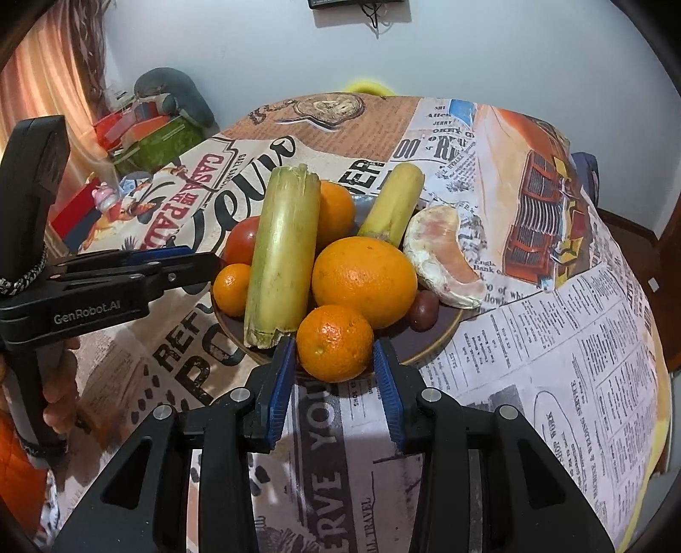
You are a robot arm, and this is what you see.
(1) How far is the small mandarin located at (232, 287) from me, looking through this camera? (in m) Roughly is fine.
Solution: It's roughly 0.15 m from the lens.
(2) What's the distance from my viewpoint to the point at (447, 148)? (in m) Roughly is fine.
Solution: Looks like 0.30 m.
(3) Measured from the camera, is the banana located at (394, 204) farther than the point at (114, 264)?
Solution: yes
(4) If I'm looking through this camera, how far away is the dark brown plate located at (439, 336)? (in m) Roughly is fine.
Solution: Its depth is about 0.14 m.
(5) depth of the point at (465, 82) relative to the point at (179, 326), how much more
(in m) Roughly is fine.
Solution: I'd say 0.59 m.
